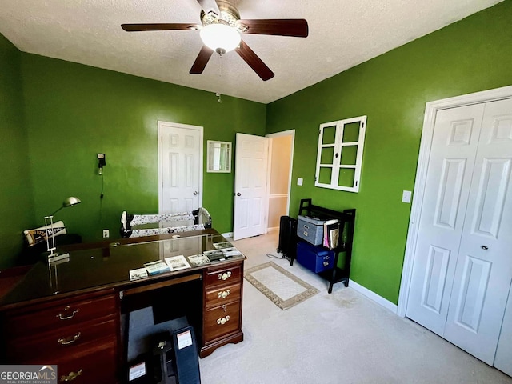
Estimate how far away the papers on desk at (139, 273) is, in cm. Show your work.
Edges: (129, 276), (147, 272)
Physical size ≈ 12.1 cm
Apparent size = sqrt((147 - 129)^2 + (276 - 272)^2) = 18 px
Focal length ≈ 200 px
Depth = focal length * physical size / apparent size = 200 * 12.1 / 18 = 134.4 cm
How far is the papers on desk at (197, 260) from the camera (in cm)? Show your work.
Edges: (189, 262), (208, 258)
Physical size ≈ 14.7 cm
Apparent size = sqrt((208 - 189)^2 + (262 - 258)^2) = 19 px
Depth = focal length * physical size / apparent size = 200 * 14.7 / 19 = 154.7 cm
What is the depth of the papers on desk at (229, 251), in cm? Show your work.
Edges: (220, 249), (242, 254)
Physical size ≈ 18.6 cm
Apparent size = sqrt((242 - 220)^2 + (254 - 249)^2) = 23 px
Depth = focal length * physical size / apparent size = 200 * 18.6 / 23 = 161.7 cm
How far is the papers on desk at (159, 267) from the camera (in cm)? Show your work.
Edges: (146, 270), (167, 265)
Physical size ≈ 15.1 cm
Apparent size = sqrt((167 - 146)^2 + (270 - 265)^2) = 22 px
Depth = focal length * physical size / apparent size = 200 * 15.1 / 22 = 137.3 cm
